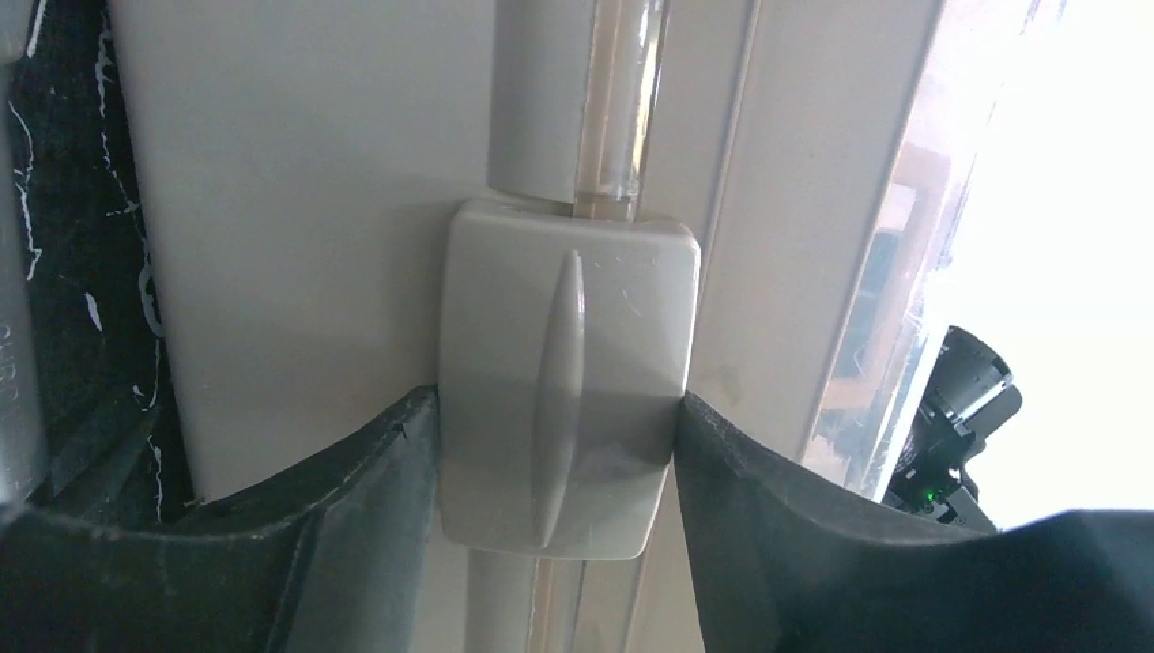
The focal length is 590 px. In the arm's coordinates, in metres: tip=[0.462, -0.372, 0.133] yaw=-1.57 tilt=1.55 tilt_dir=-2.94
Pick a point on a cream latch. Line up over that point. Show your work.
Cream latch: pixel (564, 313)
Going straight down, the gripper lands at: (339, 386)
Gap right in the image ≈ 0.031 m
Gap up in the image ≈ 0.004 m
Image right, in the arm's axes = (cos(yaw), sin(yaw)) = (cos(-1.57), sin(-1.57)) = (0.001, -1.000)
Image up, in the arm's axes = (-sin(yaw), cos(yaw)) = (1.000, 0.001)
Move = gap right · image right + gap up · image up = 0.031 · (0.001, -1.000) + 0.004 · (1.000, 0.001) = (0.004, -0.031) m
New position = tip + move = (0.462, -0.372) + (0.004, -0.031) = (0.466, -0.403) m
Distance to move = √(0.004² + (-0.031)²) = 0.031 m
Lined up already (within 0.02 m)? 0.031 ≥ 0.02, so no
